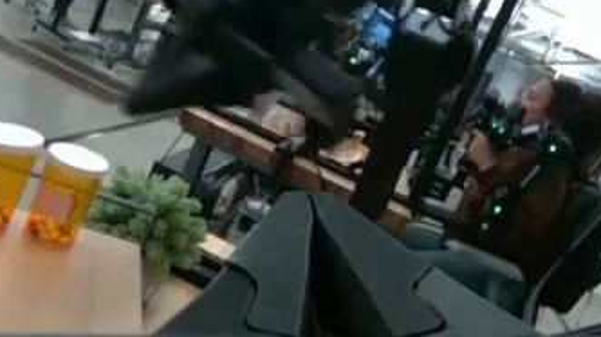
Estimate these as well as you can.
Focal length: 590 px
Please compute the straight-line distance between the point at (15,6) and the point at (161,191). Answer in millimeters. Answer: It comes to 5876 millimeters.
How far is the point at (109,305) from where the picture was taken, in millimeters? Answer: 395 millimeters.
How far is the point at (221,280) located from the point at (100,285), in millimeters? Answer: My estimate is 369 millimeters.
